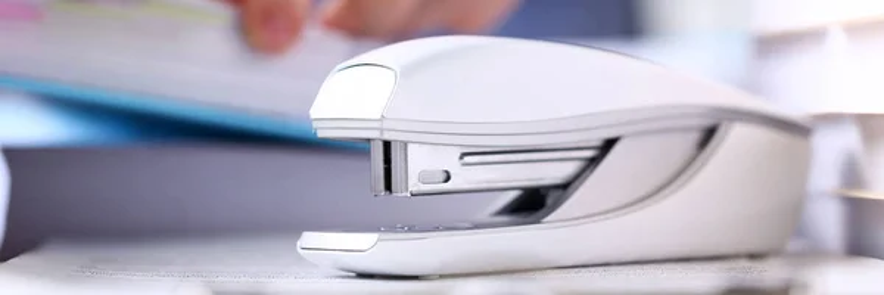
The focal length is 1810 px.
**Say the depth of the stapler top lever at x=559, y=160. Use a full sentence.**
The camera is 46.5 cm from the stapler top lever at x=559, y=160.

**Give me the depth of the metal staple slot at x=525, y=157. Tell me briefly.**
It's roughly 46.0 cm from the lens.

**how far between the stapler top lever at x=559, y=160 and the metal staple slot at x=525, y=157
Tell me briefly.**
Approximately 1.0 cm.

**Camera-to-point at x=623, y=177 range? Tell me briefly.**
Looks like 47.2 cm.

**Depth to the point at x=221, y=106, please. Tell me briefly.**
It's roughly 55.7 cm from the lens.

